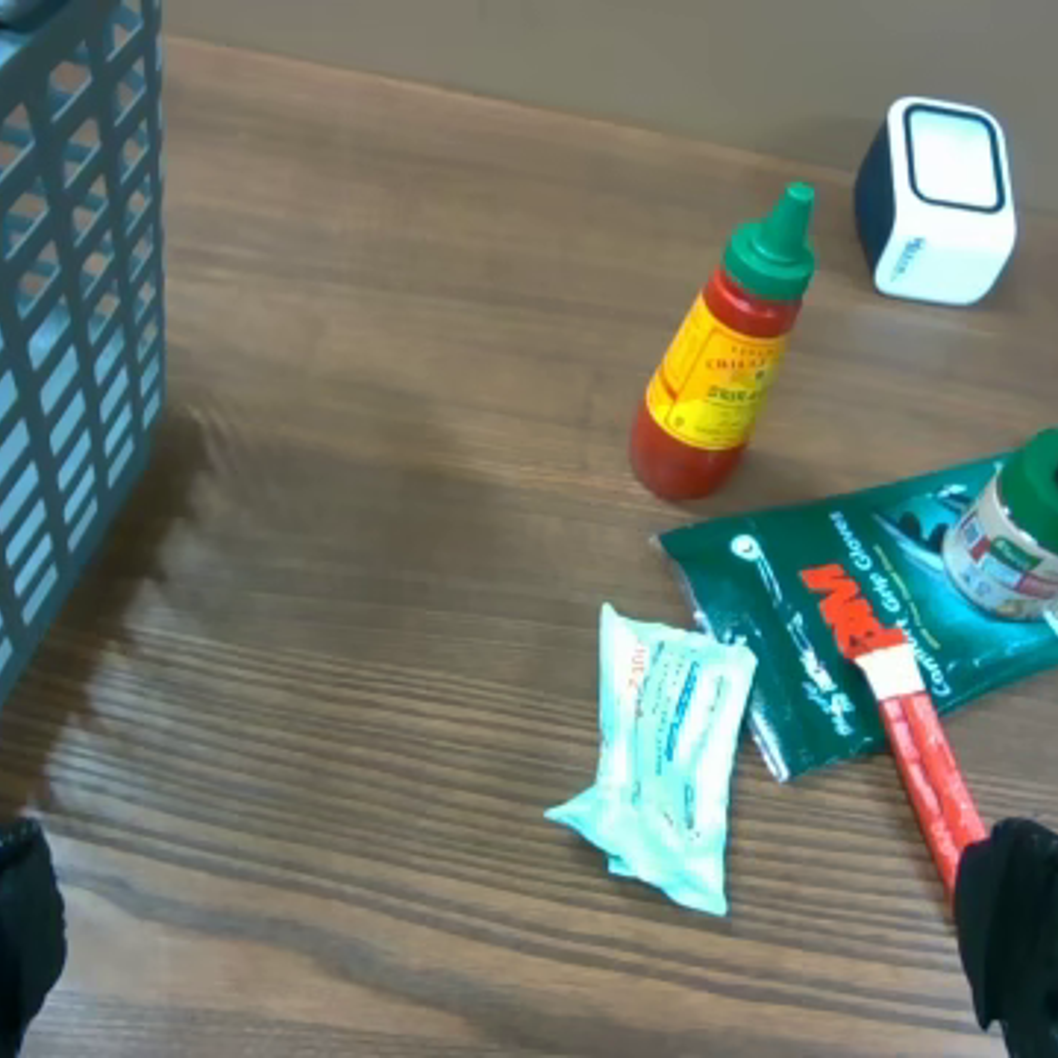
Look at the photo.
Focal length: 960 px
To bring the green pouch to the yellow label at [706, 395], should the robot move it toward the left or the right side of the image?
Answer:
Left
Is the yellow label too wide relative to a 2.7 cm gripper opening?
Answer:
Yes
